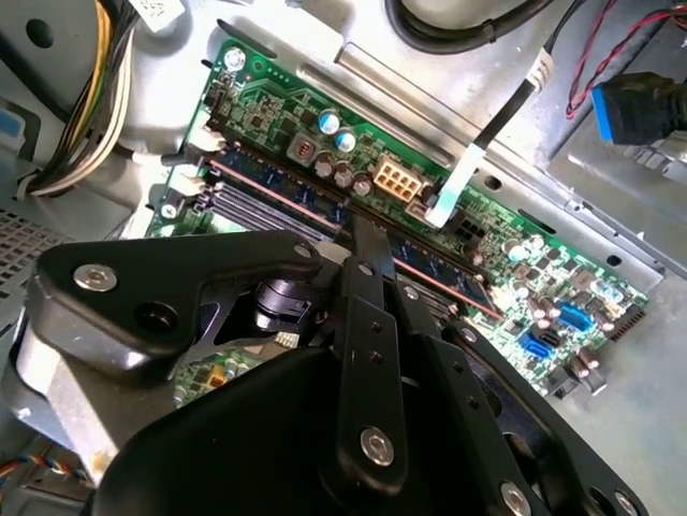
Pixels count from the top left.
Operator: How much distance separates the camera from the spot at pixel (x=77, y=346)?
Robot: 67 mm
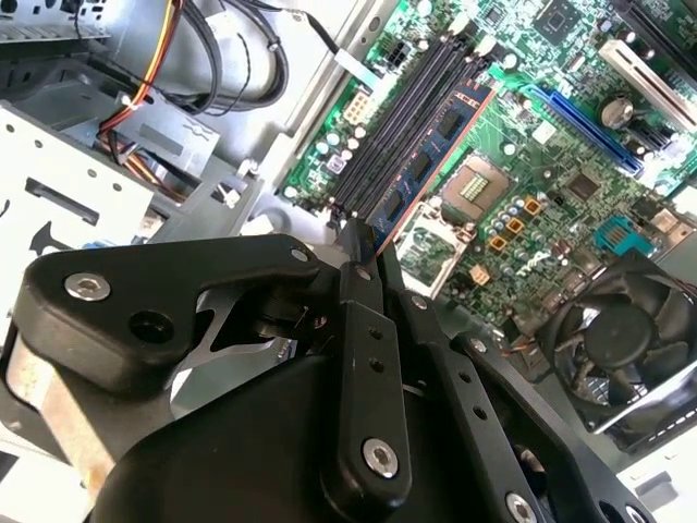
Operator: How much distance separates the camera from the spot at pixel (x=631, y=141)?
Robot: 299 mm
